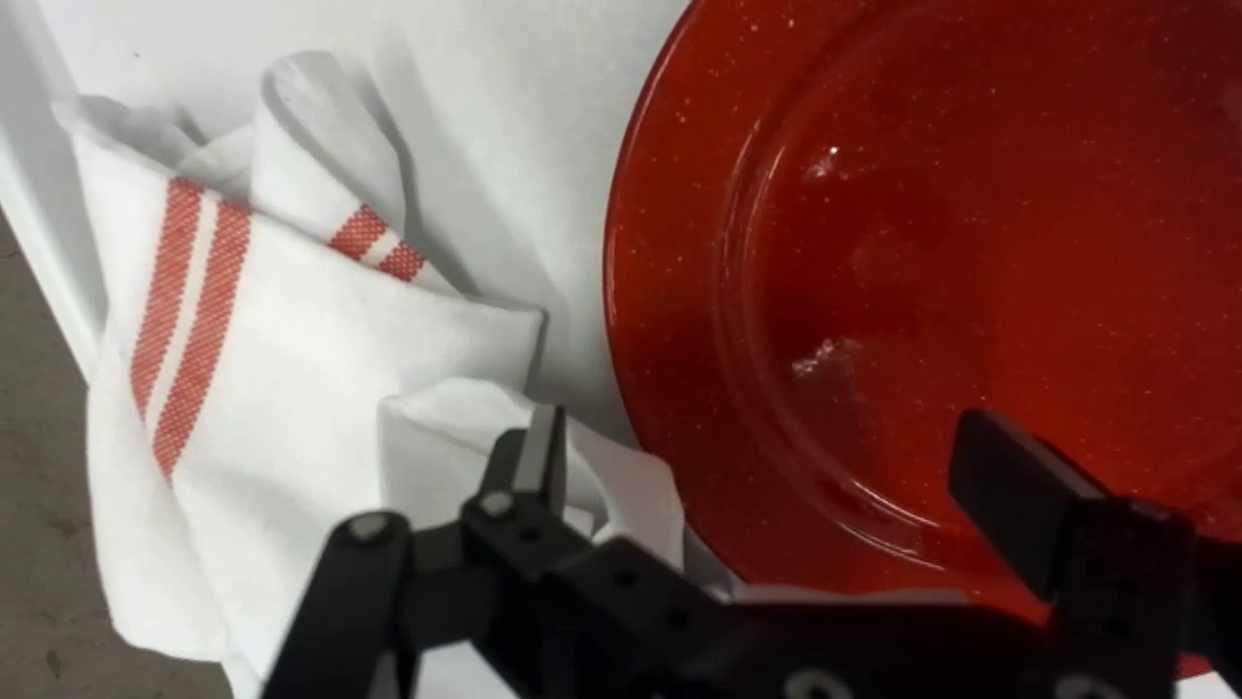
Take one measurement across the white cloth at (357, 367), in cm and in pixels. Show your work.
True size: about 14.8 cm
Opposite edges: (90, 391), (532, 353)
Size in pixels = sqrt((532 - 90)^2 + (391 - 353)^2) = 444 px
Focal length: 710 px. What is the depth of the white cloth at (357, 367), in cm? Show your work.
Depth = focal length * true size / size in pixels = 710 * 14.8 / 444 = 23.7 cm
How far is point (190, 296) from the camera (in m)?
0.21
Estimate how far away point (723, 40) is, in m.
0.20
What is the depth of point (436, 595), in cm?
11.3
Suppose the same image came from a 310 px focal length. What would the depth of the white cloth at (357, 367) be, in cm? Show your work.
Depth = focal length * true size / size in pixels = 310 * 14.8 / 444 = 10.3 cm
